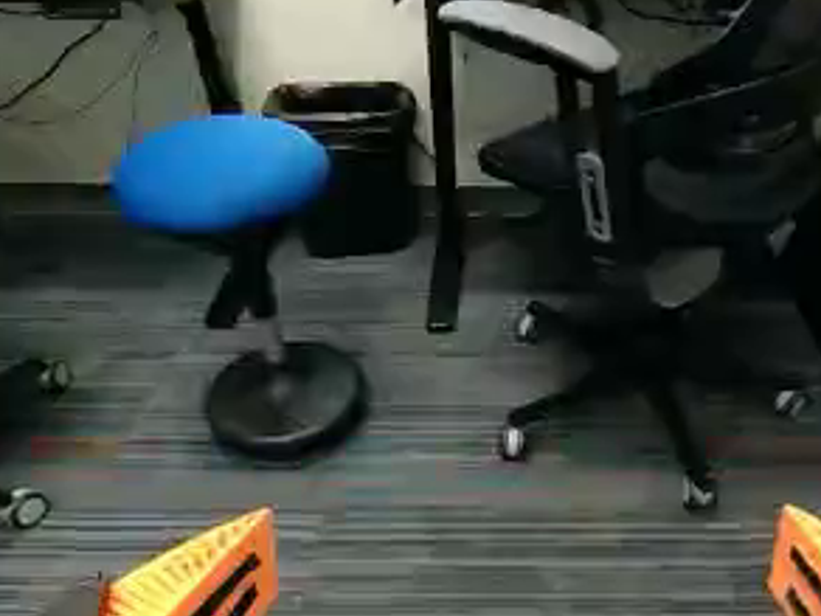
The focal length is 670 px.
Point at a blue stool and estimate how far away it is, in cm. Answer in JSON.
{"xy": [215, 178], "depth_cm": 96.3}
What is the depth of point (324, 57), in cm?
180.5
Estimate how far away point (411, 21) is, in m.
1.741
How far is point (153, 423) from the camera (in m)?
1.405
